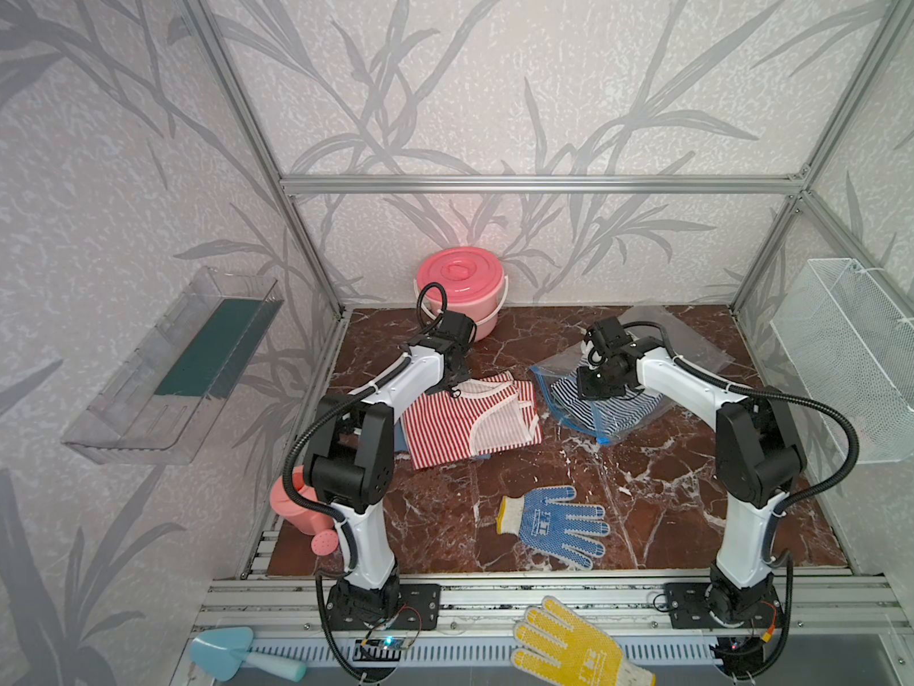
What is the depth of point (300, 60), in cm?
78.6
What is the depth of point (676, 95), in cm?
84.3
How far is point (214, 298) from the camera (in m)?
0.790
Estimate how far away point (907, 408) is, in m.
0.599
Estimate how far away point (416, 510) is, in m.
0.864
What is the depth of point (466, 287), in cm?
101.2
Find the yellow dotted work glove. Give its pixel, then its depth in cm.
(585, 650), 70.6 cm
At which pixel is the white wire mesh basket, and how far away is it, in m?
(897, 397), 0.615 m
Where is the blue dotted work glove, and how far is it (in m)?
(544, 519), 0.846 m
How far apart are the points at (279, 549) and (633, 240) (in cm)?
106.6
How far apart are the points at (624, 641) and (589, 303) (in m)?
0.831
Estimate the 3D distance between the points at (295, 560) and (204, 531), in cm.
16.6
